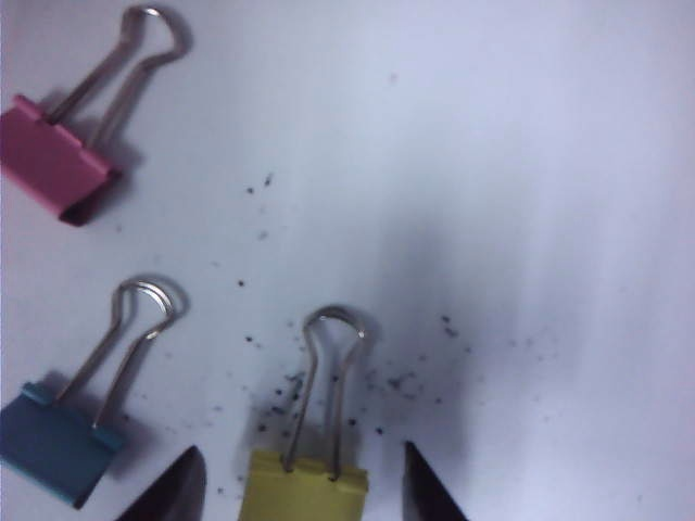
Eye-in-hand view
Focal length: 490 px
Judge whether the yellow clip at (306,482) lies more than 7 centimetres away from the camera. Yes.
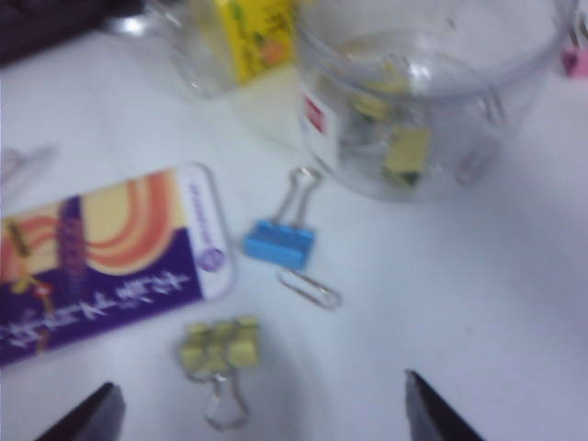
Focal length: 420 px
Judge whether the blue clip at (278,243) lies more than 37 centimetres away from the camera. No.
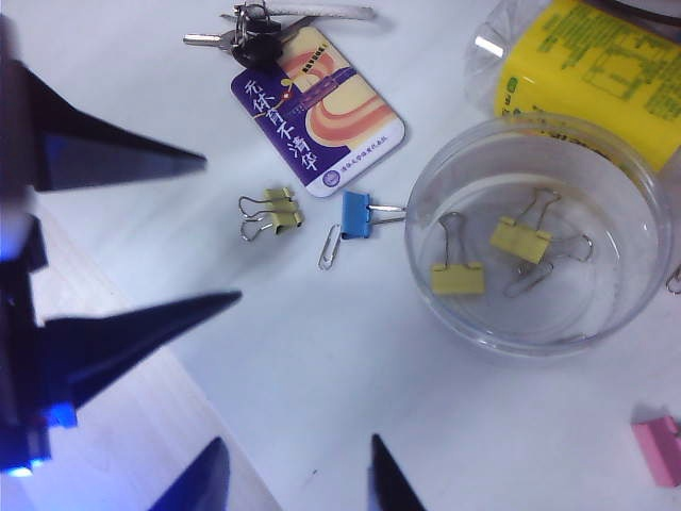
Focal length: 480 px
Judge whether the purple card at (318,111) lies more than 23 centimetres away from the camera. Yes.
